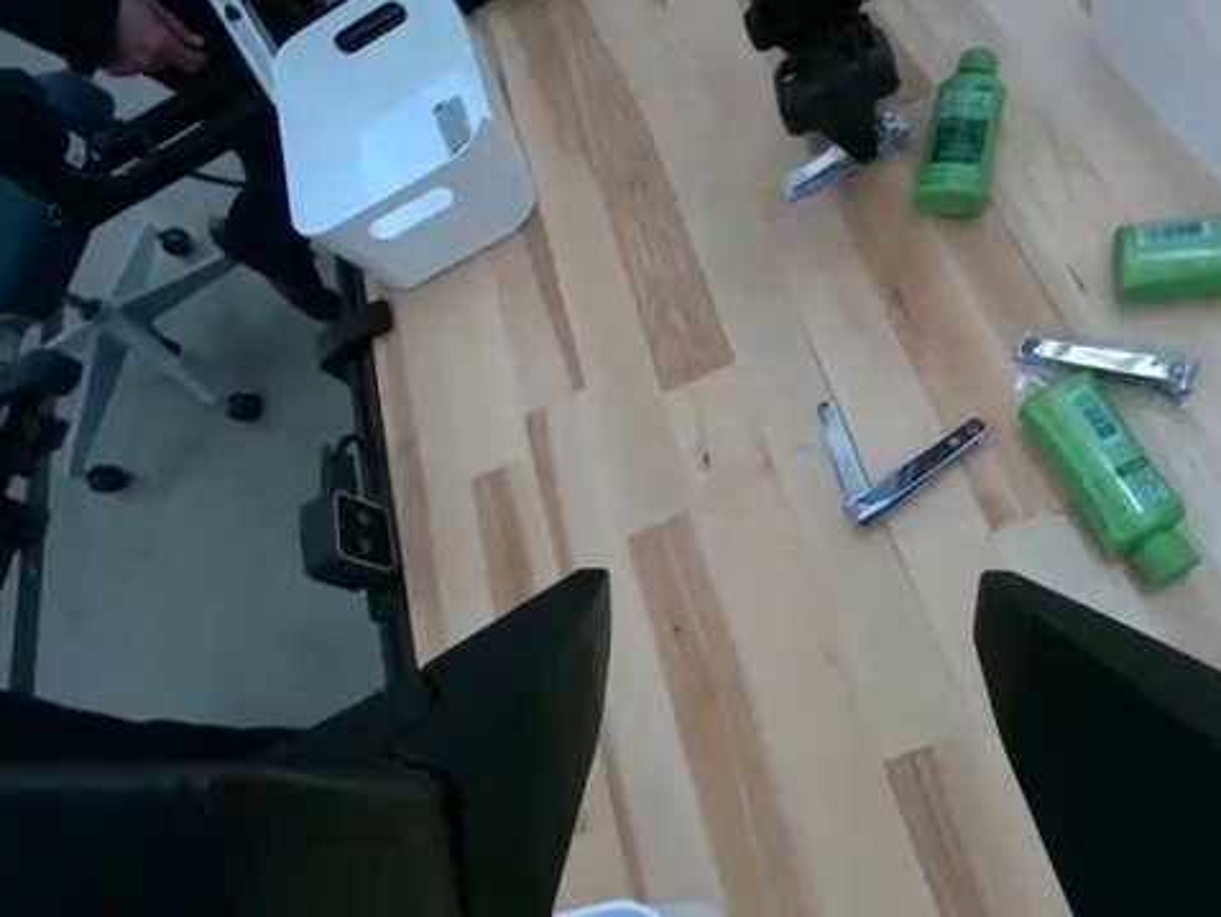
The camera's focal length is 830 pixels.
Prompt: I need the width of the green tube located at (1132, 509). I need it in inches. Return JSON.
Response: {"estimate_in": 1.3}

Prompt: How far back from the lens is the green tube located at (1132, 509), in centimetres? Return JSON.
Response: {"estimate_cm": 35.6}

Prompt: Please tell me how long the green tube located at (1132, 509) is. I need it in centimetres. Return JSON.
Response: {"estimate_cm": 9.6}

